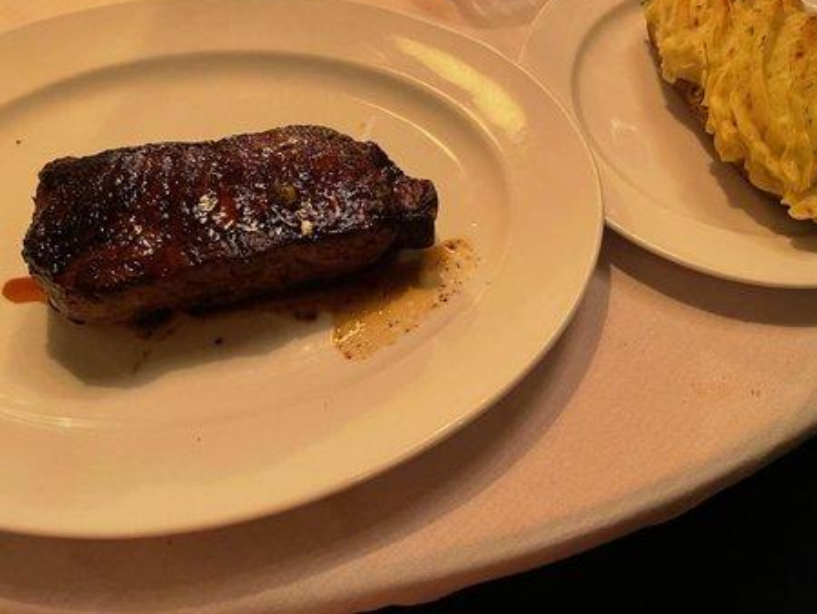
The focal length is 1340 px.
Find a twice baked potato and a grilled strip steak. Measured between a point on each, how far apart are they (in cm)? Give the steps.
Twice baked potato: pixel (785, 93), depth ~ 56.5 cm
Grilled strip steak: pixel (216, 220), depth ~ 51.7 cm
Offset in the image plane ~ 23.7 cm
Depth offset = 56.5 - 51.7 = 4.8 cm
Straight-line distance = sqrt(offset in the image plane**2 + depth offset**2) = sqrt(23.7**2 + 4.8**2) = 24.2 cm
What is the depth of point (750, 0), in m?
0.607
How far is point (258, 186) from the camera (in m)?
0.528
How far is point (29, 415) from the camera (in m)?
0.488
